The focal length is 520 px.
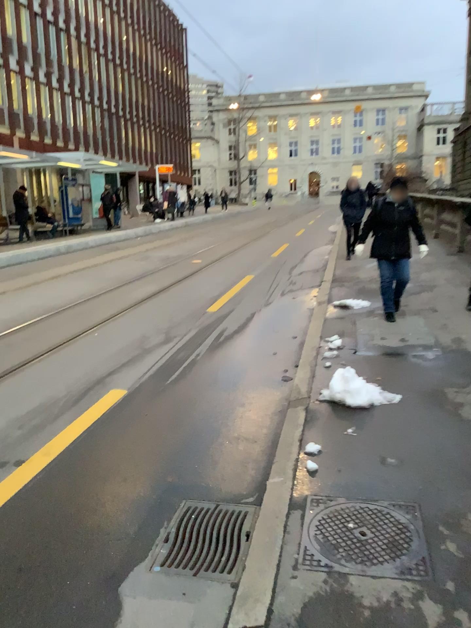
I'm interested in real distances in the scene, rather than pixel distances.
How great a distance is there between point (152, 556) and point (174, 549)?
0.34 ft

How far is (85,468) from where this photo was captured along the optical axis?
3043 millimetres

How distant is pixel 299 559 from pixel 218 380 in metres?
2.38

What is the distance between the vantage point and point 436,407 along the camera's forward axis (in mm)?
3402

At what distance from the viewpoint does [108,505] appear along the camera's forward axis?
2668mm

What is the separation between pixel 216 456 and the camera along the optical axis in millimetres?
3115

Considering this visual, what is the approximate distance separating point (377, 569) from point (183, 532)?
0.90 m

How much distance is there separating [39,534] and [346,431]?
5.78 ft

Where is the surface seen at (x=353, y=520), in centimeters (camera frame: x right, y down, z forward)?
(53, 94, 231)

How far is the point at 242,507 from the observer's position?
2615 millimetres

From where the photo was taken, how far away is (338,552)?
2.12 m

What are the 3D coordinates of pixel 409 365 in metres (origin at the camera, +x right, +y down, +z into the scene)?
(1.43, 0.48, 4.25)

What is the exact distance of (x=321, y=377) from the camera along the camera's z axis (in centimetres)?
407

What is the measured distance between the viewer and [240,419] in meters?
3.62

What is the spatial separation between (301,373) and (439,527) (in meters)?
2.18

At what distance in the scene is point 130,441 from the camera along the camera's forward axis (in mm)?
3361

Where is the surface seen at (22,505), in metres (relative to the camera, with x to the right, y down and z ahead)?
(-1.10, 1.02, 2.69)
